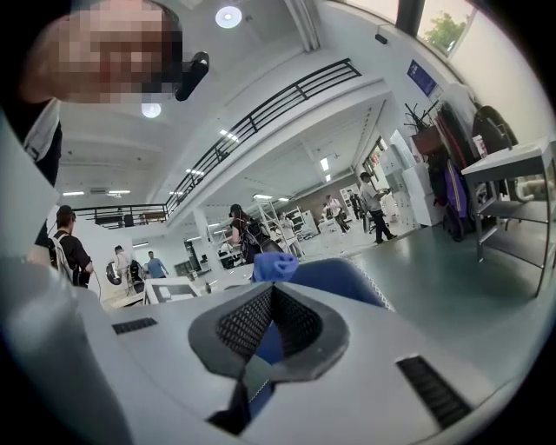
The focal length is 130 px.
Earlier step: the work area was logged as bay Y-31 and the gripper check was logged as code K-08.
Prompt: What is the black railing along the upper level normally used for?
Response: It is normally used to keep people from falling off the upper level.

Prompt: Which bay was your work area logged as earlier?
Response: Bay Y-31

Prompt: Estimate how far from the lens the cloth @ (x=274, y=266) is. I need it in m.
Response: Approximately 0.20 meters.

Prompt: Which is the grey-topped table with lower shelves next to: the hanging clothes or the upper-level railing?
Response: The grey-topped table is next to the hanging clothes.

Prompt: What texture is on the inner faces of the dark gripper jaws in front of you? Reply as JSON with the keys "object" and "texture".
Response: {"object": "gripper jaws", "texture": "grid of small raised bumps"}

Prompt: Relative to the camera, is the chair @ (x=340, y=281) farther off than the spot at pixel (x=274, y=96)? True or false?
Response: false

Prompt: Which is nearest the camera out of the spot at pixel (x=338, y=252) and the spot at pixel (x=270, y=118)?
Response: It's the spot at pixel (x=270, y=118).

